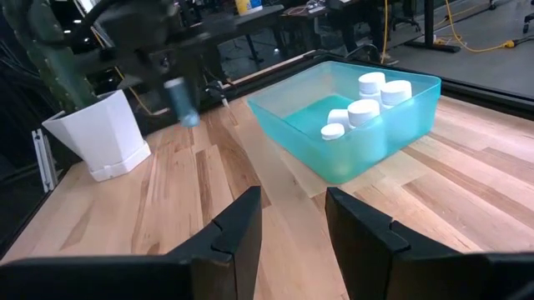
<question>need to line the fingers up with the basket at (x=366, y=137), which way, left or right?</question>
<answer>right</answer>
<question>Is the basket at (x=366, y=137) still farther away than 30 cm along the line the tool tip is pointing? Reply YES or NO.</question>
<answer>NO.</answer>
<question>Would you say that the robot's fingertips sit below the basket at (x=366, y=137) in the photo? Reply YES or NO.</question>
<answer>YES.</answer>
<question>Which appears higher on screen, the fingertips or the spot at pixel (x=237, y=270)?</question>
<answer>The fingertips.</answer>
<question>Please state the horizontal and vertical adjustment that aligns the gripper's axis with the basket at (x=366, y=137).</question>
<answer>Right 9.6 cm; down 3.8 cm.</answer>
